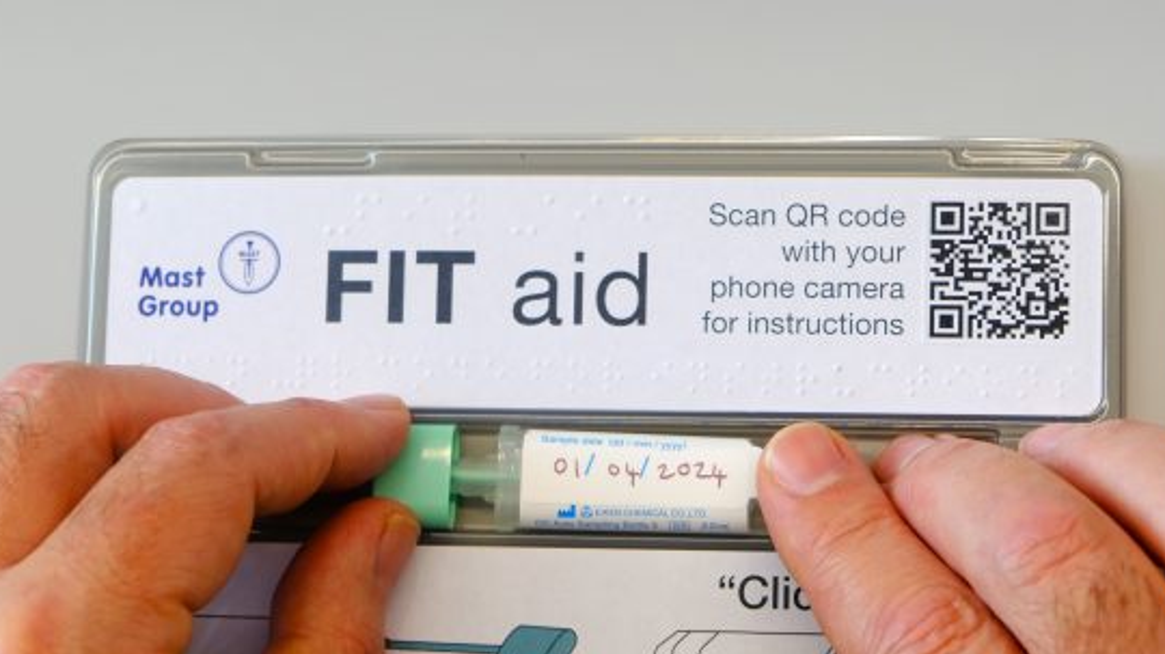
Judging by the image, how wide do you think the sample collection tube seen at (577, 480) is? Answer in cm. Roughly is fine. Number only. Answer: 2
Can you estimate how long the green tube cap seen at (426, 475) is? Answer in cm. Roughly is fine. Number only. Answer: 2
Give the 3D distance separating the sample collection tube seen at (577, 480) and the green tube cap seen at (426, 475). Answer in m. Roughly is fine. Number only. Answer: 0.03
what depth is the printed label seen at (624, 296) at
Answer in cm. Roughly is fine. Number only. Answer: 28
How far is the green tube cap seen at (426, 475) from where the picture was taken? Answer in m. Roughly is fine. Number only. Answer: 0.27
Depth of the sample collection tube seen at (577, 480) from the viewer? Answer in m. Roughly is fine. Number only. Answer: 0.27
